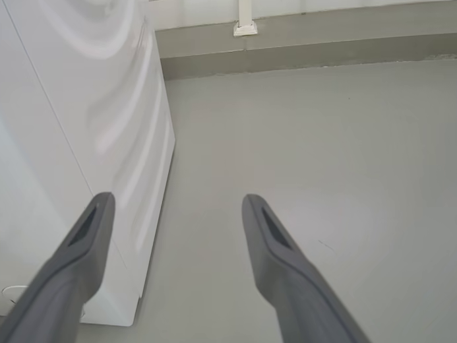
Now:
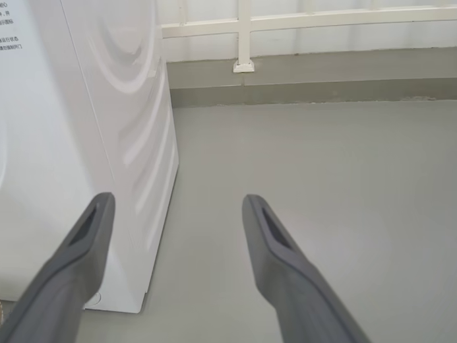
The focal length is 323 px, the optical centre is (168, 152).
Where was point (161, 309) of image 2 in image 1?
[159, 318]
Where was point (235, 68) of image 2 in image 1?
[236, 31]
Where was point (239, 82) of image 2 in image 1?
[241, 47]
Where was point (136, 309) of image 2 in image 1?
[128, 321]
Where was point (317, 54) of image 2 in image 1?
[327, 12]
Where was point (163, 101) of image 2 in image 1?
[152, 71]
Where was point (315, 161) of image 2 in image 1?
[331, 133]
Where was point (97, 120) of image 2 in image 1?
[50, 95]
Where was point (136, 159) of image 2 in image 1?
[116, 143]
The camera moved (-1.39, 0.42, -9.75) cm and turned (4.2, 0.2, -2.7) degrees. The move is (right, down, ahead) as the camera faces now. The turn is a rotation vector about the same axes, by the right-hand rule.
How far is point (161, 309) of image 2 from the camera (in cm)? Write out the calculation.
In image 1: (159, 318)
Lens distortion: small
Corrected for the turn = (159, 318) rotated by (-4.2, -0.2, 2.7) degrees = (149, 349)
Shift in y = 349 - 309 = 40 px
Pixels from centre = 349 - 152 = 197 px
Depth = (focal length * move down - pixels from centre * move ahead) / shift = (323 * 0.42 - 197 * (-9.75)) / 40 = (135.66 - (-1920.75)) / 40 = 2056.41 / 40 = 51.4 cm
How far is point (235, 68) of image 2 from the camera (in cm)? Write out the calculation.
In image 1: (236, 31)
Lens distortion: small
Corrected for the turn = (236, 31) rotated by (-4.2, -0.2, 2.7) degrees = (238, 61)
Shift in y = 61 - 68 = -7 px, too small to triangulate
Depth: about 100.2 cm
